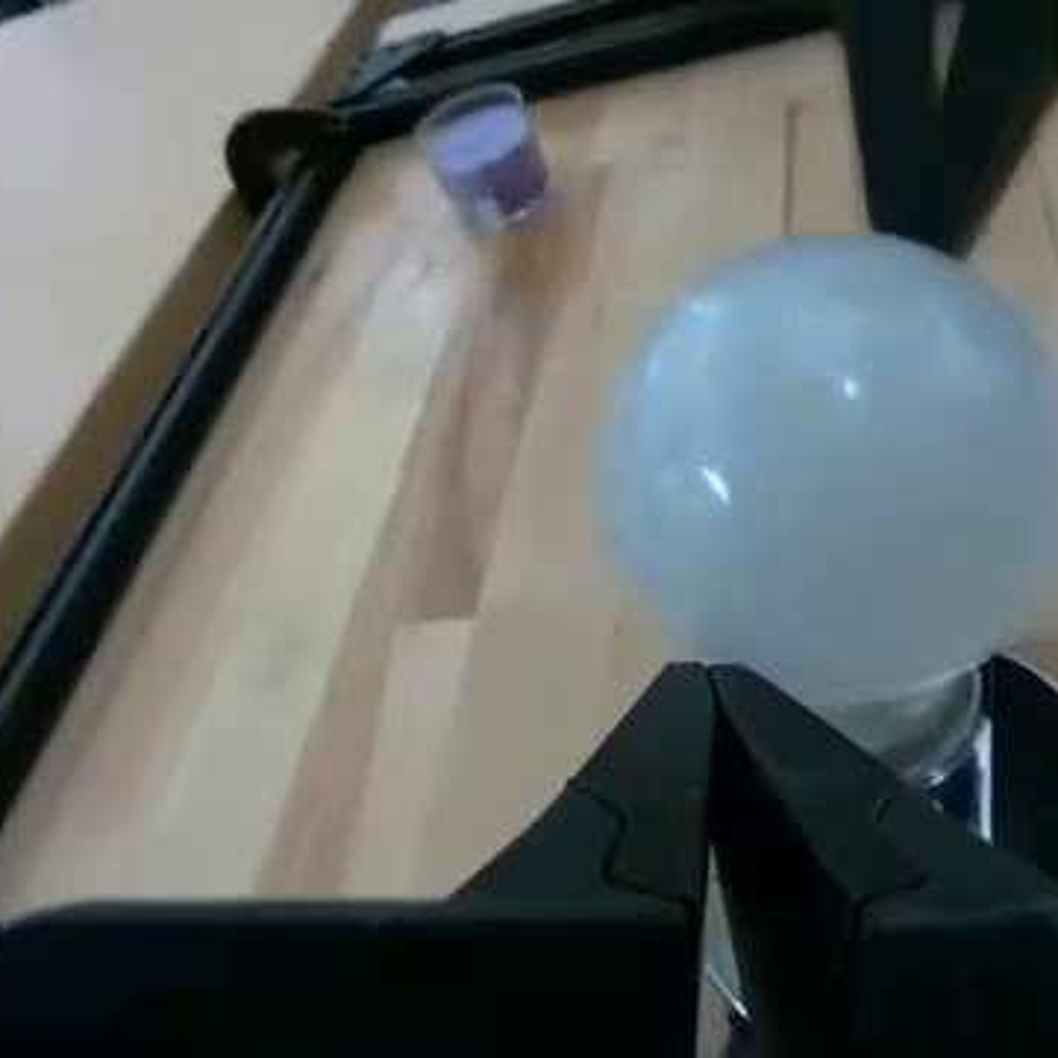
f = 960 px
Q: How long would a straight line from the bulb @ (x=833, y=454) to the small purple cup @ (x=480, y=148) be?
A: approximately 35.5cm
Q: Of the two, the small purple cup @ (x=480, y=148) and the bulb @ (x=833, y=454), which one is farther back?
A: the small purple cup
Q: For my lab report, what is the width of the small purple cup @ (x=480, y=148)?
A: approximately 4.5cm
